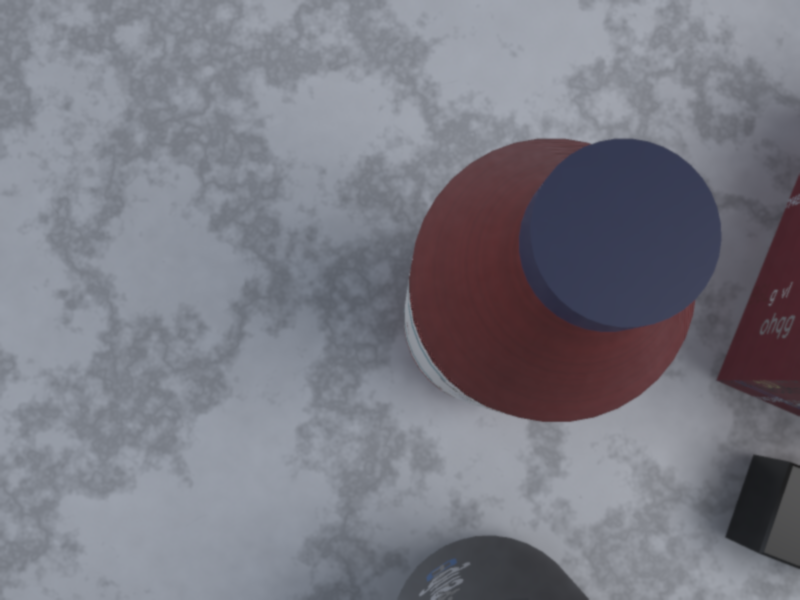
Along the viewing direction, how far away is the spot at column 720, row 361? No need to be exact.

From the lens, the spot at column 720, row 361 is about 34 cm away.

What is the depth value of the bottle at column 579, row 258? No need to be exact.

Along the camera's viewing axis, the bottle at column 579, row 258 is 14 cm out.

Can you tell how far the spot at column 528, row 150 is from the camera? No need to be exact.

The distance between the lens and the spot at column 528, row 150 is 19 cm.

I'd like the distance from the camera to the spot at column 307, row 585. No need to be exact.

Measured from the camera, the spot at column 307, row 585 is 33 cm away.

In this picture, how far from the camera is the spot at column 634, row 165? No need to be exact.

Judging by eye, the spot at column 634, row 165 is 14 cm from the camera.

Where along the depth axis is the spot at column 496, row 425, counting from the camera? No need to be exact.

The camera is separated from the spot at column 496, row 425 by 34 cm.

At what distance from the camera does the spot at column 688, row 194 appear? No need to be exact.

The depth at the spot at column 688, row 194 is 14 cm.

